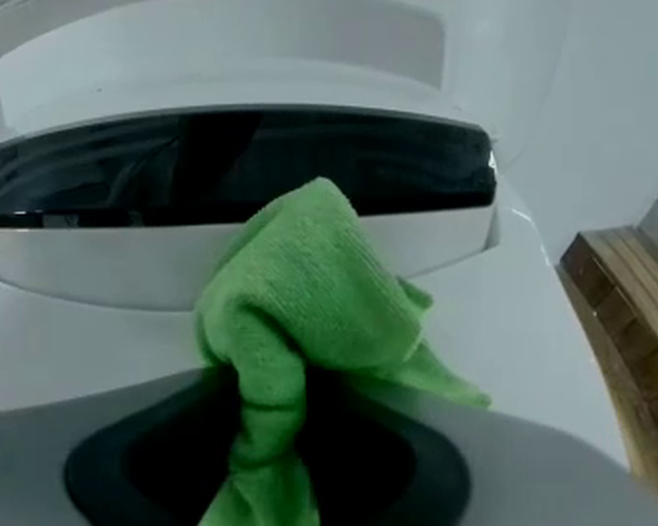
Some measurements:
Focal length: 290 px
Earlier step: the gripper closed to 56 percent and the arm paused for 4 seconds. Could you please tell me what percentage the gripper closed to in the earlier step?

56 percent.

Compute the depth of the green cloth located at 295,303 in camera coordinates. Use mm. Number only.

86

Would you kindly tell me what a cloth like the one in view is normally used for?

Wiping and cleaning surfaces.

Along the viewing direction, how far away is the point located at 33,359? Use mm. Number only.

87

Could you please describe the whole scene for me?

A green cloth is bunched up in front of a dark gripper, against a smooth, glossy white object with a curved black panel. At the right there is a pale surface and something brown that looks like wood.

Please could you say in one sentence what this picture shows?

It shows a close view of a crumpled cloth at a gripper, in front of a shiny white object with a dark curved panel.

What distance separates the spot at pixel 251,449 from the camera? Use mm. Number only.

92

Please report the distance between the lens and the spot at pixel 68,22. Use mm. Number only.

90

